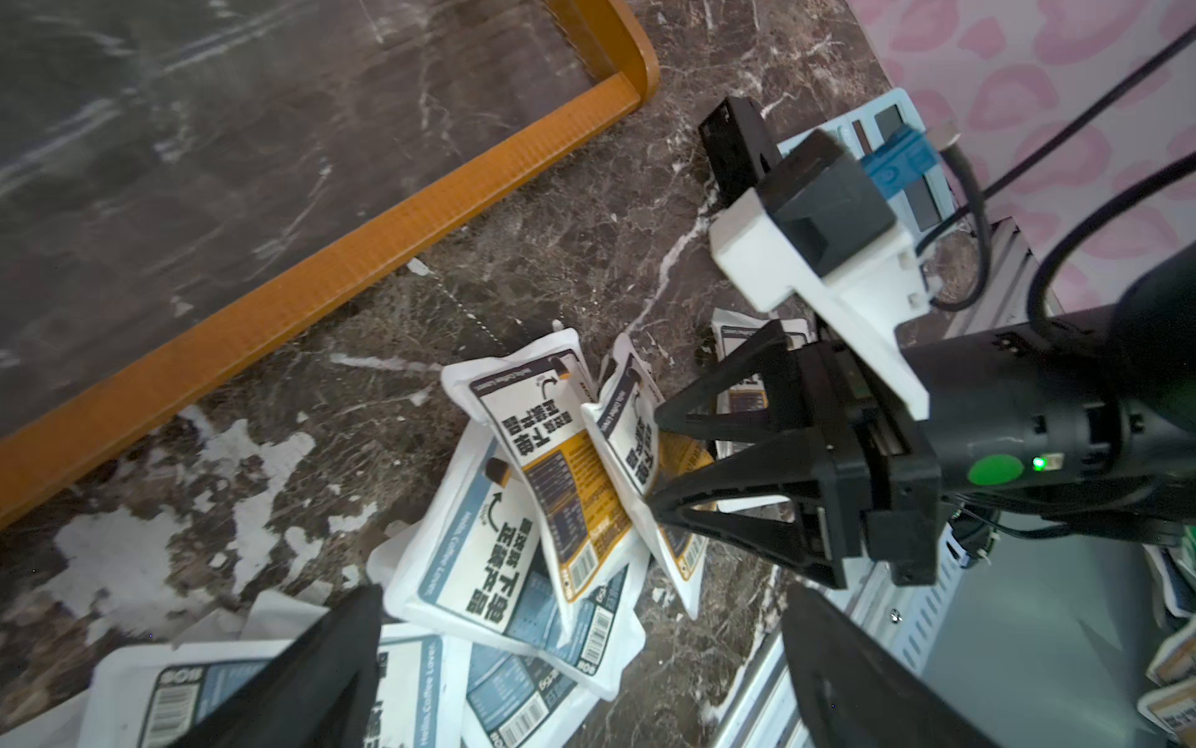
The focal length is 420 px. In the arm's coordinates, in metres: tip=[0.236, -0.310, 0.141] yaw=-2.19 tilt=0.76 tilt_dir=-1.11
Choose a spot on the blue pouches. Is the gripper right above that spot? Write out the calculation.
Blue pouches: pixel (471, 550)
Going straight down, the gripper lands at: (501, 545)
Error right in the image ≈ -0.012 m
Error up in the image ≈ 0.000 m
Image right, in the arm's axes = (cos(yaw), sin(yaw)) = (cos(-2.19), sin(-2.19)) = (-0.580, -0.814)
Image up, in the arm's axes = (-sin(yaw), cos(yaw)) = (0.814, -0.580)
Move = error right × image right + error up × image up = -0.012 × (-0.580, -0.814) + 0.000 × (0.814, -0.580) = (0.007, 0.010) m
New position = tip + move = (0.236, -0.310) + (0.007, 0.010) = (0.243, -0.300) m
Length of the move = √(0.007² + 0.010²) = 0.012 m
Lined up (within 0.02 m)? 0.012 < 0.02, so yes
